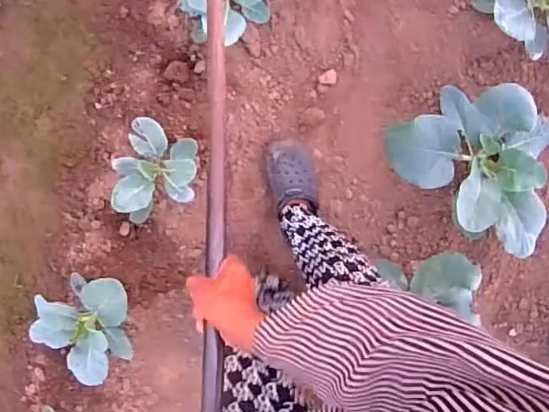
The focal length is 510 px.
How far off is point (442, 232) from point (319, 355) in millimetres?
798

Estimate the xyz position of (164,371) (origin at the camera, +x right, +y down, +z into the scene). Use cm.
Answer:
(-27.6, 43.8, 127.0)

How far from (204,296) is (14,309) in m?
0.870

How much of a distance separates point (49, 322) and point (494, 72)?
1.167 meters

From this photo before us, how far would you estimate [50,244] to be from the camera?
116.9 cm

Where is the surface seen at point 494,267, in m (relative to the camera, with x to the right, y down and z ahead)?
(0.572, 0.154, 1.220)

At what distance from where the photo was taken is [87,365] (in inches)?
41.37

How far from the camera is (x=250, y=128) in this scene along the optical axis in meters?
1.103

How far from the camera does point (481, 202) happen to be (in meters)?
0.961

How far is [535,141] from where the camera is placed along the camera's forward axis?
1.037m

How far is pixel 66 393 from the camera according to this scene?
118.1cm

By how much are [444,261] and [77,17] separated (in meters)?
0.953

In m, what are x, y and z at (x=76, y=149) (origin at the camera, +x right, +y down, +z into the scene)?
(-0.452, -0.130, 1.102)

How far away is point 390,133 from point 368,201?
18.7cm

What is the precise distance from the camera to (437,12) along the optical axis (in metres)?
1.076

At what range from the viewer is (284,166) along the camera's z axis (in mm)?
1115

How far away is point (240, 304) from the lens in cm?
55.5
